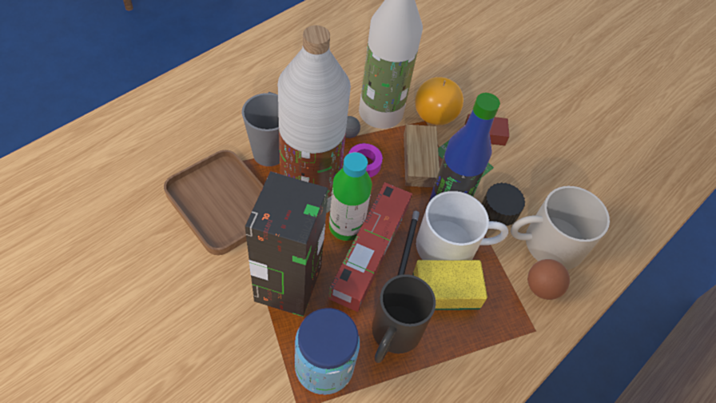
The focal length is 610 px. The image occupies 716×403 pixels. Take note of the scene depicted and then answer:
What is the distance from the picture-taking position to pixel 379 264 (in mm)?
863

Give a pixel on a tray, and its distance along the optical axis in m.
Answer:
[215,199], 0.911 m

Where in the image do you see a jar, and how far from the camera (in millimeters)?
[326, 350], 692 millimeters

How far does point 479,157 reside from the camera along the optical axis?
0.81 metres

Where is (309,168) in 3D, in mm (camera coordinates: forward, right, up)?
(811, -64, 44)

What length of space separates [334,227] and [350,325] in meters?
0.20

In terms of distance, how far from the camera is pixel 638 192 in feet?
3.27

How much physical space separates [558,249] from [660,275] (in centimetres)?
118.2

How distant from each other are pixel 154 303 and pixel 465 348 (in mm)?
419

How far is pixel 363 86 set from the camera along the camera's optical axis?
0.98 m

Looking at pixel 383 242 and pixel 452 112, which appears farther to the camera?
pixel 452 112

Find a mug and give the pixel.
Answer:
(405, 308)

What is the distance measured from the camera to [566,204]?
3.004ft

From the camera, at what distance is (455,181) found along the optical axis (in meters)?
0.85

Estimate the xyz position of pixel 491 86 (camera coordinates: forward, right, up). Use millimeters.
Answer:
(1098, 238, 205)

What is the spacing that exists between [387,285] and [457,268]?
130 millimetres

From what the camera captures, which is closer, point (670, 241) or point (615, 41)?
point (615, 41)

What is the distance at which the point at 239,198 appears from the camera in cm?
91.6

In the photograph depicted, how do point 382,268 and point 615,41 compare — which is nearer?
point 382,268

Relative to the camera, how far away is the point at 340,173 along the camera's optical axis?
0.80 meters

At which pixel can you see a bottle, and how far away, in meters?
(468, 150), 0.804 meters
